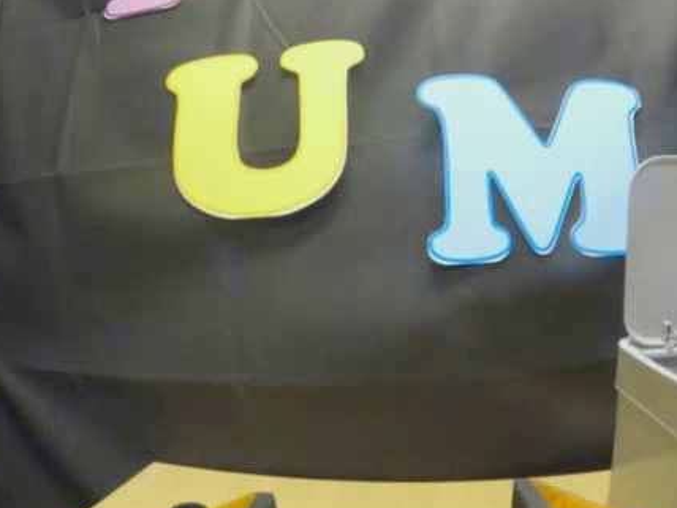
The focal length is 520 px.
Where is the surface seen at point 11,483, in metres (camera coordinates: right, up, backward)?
(-0.760, -0.572, -0.863)

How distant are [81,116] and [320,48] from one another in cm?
46.5

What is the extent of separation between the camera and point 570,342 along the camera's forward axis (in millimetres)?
706

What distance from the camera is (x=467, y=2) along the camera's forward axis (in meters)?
0.74

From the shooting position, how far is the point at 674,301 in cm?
44.6

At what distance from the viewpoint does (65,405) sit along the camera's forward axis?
2.736 feet

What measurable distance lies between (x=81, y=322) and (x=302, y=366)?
419mm

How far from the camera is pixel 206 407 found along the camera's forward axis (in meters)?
0.80

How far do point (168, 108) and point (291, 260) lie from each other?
0.38m

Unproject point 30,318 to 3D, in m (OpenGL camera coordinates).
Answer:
(-0.597, -0.133, -0.841)

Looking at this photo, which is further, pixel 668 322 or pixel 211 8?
pixel 211 8

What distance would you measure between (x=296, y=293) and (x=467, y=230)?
0.914 ft

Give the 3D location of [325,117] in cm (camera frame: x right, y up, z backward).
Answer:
(-2.3, 24.1, -76.2)

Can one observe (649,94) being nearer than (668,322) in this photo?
No

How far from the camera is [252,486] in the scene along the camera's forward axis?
2.473 feet

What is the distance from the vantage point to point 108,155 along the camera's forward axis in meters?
0.82

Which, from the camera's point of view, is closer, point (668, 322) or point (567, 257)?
point (668, 322)

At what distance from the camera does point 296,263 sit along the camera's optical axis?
770mm

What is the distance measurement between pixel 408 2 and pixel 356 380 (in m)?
0.72

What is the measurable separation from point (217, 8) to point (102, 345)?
715 mm

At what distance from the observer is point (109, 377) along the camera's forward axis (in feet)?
2.69
